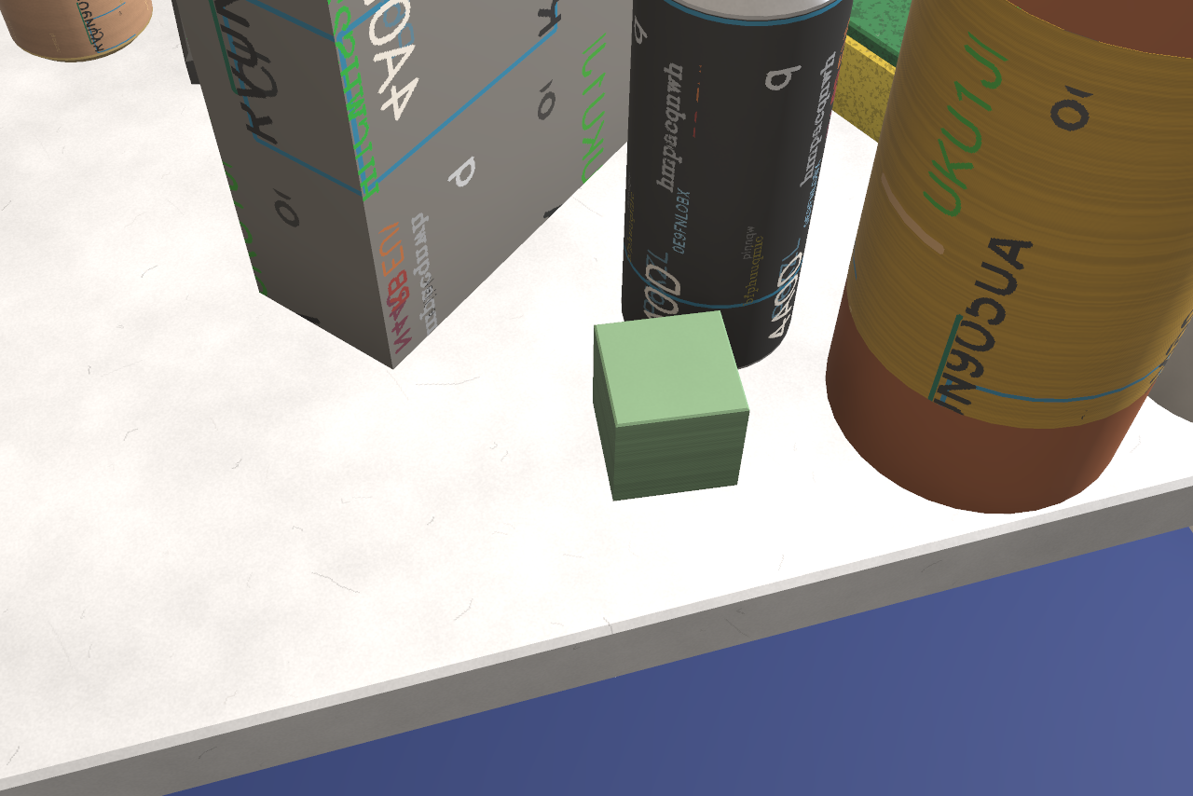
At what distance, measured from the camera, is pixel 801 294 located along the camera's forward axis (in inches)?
16.28

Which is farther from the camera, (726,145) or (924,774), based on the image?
(924,774)

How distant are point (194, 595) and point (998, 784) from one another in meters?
0.78

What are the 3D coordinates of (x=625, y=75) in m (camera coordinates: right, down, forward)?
(0.010, -0.108, 0.432)

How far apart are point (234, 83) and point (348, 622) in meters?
0.14

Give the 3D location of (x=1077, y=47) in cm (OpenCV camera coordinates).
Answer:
(9.2, -6.7, 24.6)

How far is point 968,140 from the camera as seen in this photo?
0.28 metres

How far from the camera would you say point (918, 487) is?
1.192ft

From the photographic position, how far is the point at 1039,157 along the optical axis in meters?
0.27

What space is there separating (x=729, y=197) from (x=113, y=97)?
25.8cm

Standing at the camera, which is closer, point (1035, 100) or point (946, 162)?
point (1035, 100)

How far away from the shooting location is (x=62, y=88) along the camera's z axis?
47.3 cm

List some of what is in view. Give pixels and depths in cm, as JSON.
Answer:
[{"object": "cube", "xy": [668, 404], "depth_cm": 34.0}]

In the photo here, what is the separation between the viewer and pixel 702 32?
0.967ft

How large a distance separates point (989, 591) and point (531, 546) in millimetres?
795

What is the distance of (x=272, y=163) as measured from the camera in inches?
13.83

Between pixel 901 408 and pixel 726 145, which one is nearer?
pixel 726 145

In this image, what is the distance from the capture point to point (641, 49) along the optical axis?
31.5cm
